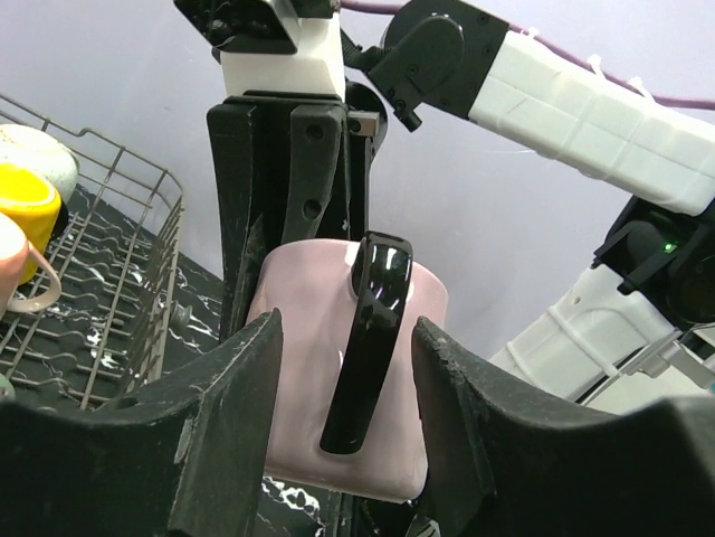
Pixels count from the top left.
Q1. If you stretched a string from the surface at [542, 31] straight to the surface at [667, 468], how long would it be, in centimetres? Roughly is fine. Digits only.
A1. 62

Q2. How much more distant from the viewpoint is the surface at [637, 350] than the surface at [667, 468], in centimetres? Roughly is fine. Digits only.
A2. 30

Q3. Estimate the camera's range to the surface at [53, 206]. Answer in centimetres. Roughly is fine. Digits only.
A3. 38

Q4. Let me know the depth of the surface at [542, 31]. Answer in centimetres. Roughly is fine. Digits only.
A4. 53

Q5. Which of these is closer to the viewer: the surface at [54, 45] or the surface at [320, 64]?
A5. surface at [320, 64]

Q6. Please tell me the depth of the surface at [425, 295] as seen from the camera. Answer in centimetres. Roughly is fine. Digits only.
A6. 17

